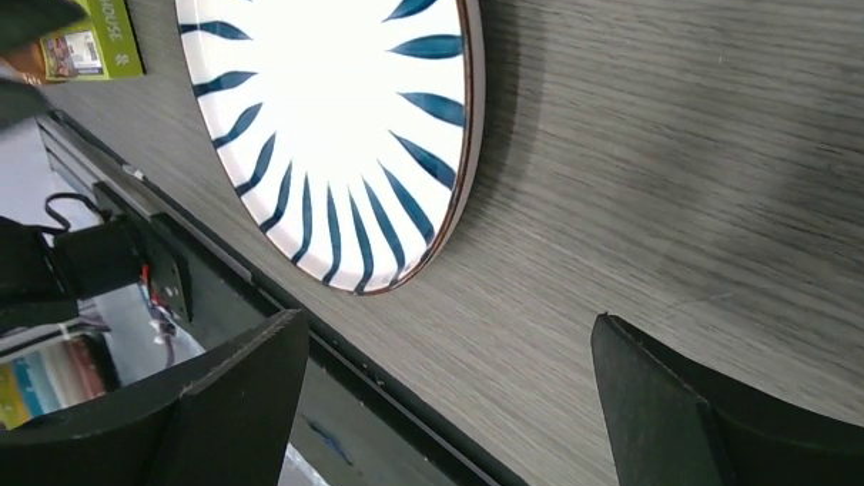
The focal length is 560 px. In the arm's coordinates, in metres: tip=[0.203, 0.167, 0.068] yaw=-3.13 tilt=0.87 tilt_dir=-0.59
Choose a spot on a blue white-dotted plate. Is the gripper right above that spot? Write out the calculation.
Blue white-dotted plate: at (331, 27)
Spot straight below the gripper: (567, 259)
Gap right in the picture ≈ -0.112 m
Gap up in the picture ≈ 0.068 m
Picture right, in the arm's axes = (cos(yaw), sin(yaw)) = (cos(-3.13), sin(-3.13)) = (-1.000, -0.012)
Picture up, in the arm's axes = (-sin(yaw), cos(yaw)) = (0.012, -1.000)
Move = gap right × picture right + gap up × picture up = -0.112 × (-1.000, -0.012) + 0.068 × (0.012, -1.000) = (0.113, -0.067) m
Target = tip + move = (0.203, 0.167) + (0.113, -0.067) = (0.316, 0.100) m
Length of the move = √(0.113² + (-0.067)²) = 0.131 m
Lined up (within 0.02 m)? 0.131 ≥ 0.02, so no
